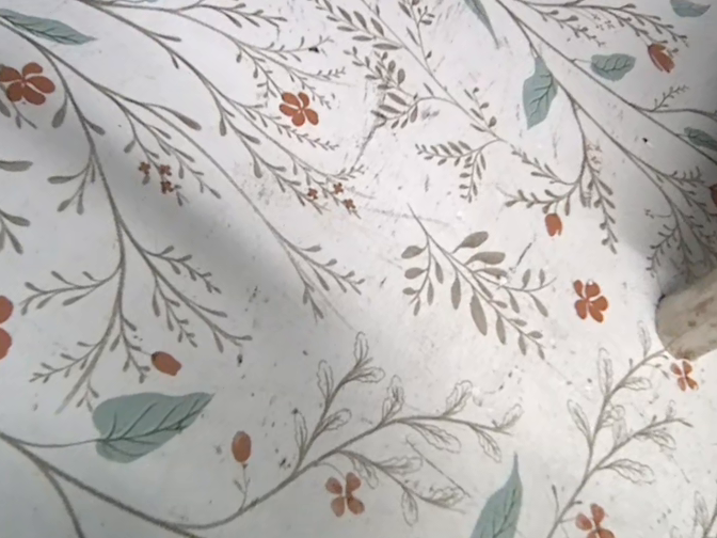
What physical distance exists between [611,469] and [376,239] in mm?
108

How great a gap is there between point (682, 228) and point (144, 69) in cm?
22.6

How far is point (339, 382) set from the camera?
0.221 m

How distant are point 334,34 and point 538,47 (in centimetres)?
10.0

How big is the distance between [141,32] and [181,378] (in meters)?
0.117

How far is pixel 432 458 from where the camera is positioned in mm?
222

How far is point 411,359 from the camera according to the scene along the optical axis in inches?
9.22

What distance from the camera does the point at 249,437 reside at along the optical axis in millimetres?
203

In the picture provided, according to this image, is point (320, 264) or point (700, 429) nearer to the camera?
point (320, 264)

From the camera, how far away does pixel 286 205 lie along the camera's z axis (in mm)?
240

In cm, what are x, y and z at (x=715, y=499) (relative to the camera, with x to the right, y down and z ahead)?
(12.6, 7.7, 25.9)

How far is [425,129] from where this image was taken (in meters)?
0.279

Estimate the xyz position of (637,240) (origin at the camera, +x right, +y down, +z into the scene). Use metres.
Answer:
(0.113, -0.010, 0.300)

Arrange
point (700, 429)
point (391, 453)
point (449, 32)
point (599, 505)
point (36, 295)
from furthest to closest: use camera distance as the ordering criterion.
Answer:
point (449, 32) > point (700, 429) > point (599, 505) > point (391, 453) > point (36, 295)

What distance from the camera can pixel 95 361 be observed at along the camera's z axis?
195 mm

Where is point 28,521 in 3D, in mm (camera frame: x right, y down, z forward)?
(-82, 58, 172)

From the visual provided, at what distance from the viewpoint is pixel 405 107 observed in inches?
11.04

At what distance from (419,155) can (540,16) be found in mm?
112

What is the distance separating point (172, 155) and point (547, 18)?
0.642 ft

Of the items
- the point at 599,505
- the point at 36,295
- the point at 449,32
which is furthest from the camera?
the point at 449,32

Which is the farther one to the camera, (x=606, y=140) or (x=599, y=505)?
(x=606, y=140)

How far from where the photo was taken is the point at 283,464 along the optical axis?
0.666 ft

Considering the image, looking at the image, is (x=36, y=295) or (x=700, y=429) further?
(x=700, y=429)
